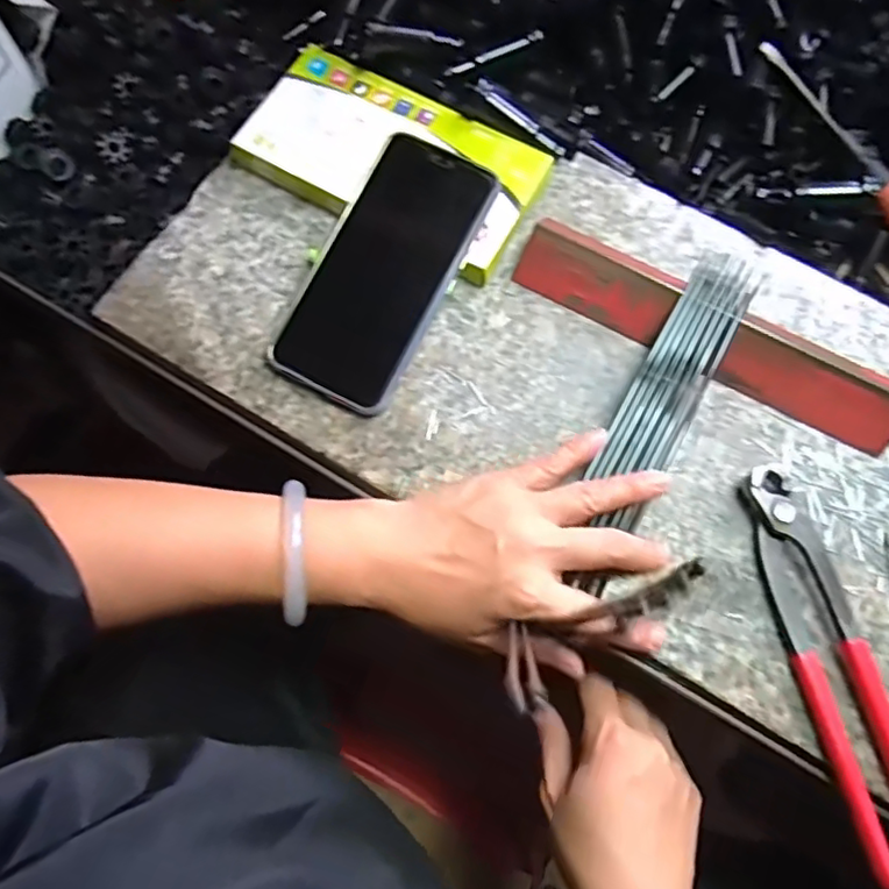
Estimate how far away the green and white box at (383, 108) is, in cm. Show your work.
Edges: (264, 97), (517, 224)
Actual size across the view: about 17.3 cm
Size in the image = sqrt((517 - 264)^2 + (224 - 97)^2) = 283 px
Focal length: about 680 px
Distance from the camera = focal length * actual size / size in the image = 680 * 17.3 / 283 = 41.6 cm
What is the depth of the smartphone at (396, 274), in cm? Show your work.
Edges: (451, 152), (319, 394)
Actual size across the view: about 15.6 cm
Size in the image = sqrt((451 - 319)^2 + (394 - 152)^2) = 276 px
Distance from the camera = focal length * actual size / size in the image = 680 * 15.6 / 276 = 38.4 cm
